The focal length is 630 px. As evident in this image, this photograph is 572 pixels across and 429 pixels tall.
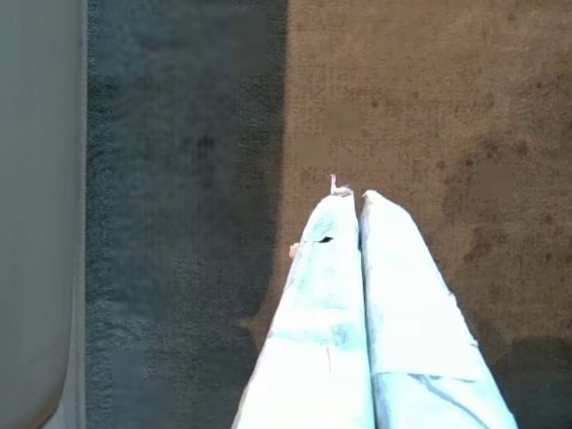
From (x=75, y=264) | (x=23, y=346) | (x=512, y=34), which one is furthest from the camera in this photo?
(x=512, y=34)

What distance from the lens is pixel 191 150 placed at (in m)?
0.581

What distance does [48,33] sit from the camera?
33.1 centimetres

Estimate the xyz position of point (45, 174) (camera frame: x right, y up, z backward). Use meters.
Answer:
(-0.130, 0.021, -0.341)

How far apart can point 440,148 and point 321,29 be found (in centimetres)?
15.2

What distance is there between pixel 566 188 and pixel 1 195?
1.553ft

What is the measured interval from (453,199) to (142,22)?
12.81 inches

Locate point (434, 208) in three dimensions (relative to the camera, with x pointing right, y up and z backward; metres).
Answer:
(0.137, 0.005, -0.570)

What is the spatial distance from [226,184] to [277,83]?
10.3cm

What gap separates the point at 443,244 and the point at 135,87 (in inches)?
12.50

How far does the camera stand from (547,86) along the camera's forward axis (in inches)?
21.91

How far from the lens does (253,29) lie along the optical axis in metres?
0.570

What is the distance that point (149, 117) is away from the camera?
0.581 meters

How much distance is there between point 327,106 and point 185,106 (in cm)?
13.0

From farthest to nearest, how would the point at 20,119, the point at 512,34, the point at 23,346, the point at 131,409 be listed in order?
the point at 131,409, the point at 512,34, the point at 23,346, the point at 20,119

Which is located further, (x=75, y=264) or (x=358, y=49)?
(x=358, y=49)

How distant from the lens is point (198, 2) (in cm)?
57.1

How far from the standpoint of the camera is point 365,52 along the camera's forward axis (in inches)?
22.22

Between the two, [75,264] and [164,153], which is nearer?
[75,264]

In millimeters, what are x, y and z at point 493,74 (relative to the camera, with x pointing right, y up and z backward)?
(186, 125, -559)

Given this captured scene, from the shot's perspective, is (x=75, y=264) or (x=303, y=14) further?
(x=303, y=14)

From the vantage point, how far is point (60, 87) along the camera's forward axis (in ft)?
1.167

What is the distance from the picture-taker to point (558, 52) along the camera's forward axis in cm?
55.4
